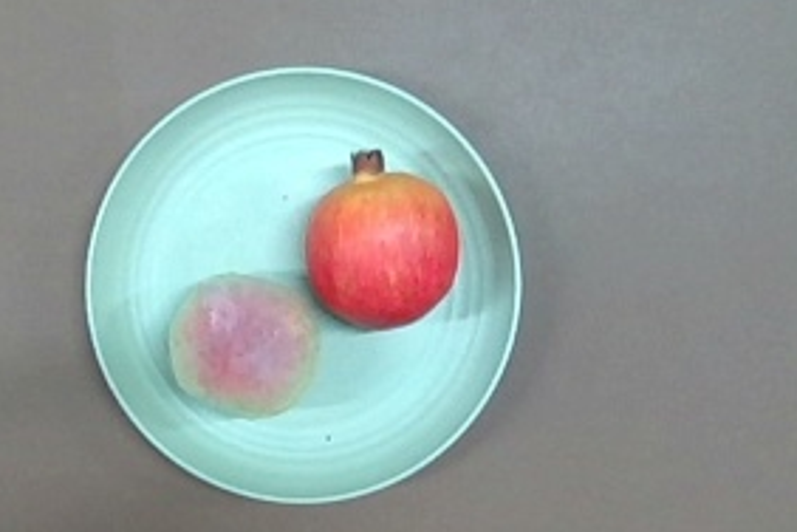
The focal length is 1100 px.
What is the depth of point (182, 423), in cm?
59.1
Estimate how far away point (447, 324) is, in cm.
57.8
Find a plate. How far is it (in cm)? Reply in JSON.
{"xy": [216, 193], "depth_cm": 58.0}
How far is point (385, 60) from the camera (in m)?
0.570
